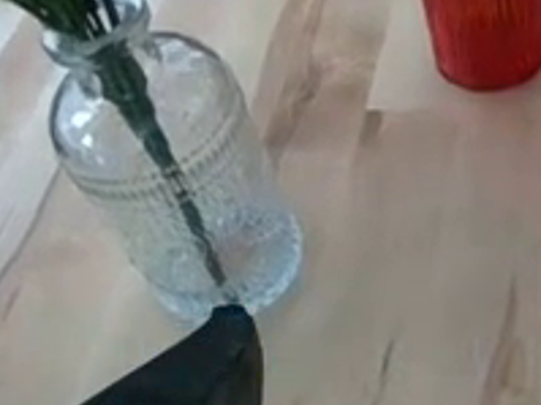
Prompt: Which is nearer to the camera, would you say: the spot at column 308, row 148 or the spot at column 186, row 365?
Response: The spot at column 186, row 365.

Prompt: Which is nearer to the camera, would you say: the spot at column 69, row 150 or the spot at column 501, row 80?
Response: The spot at column 69, row 150.

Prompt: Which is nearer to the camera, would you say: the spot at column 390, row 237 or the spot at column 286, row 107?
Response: The spot at column 390, row 237.

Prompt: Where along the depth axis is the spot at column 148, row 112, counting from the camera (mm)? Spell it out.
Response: Two hundred eighty millimetres.

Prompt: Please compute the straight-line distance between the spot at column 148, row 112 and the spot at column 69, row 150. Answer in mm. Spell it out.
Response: Thirty millimetres.

